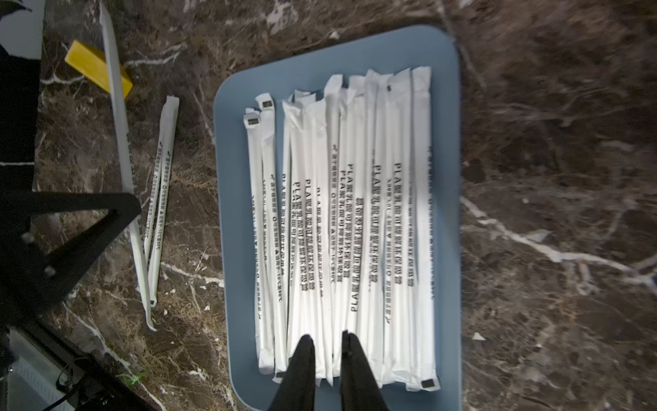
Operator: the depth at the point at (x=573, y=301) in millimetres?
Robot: 160 millimetres
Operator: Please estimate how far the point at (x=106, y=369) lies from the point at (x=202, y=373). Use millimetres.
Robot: 184 millimetres
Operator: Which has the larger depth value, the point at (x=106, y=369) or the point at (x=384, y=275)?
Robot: the point at (x=106, y=369)
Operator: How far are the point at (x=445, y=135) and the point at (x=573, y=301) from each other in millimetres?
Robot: 140 millimetres
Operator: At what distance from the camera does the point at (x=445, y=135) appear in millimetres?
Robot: 161 millimetres
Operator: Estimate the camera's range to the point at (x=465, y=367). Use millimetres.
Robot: 185 millimetres
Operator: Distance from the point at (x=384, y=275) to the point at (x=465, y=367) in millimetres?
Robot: 92 millimetres
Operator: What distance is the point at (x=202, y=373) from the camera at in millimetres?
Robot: 273 millimetres
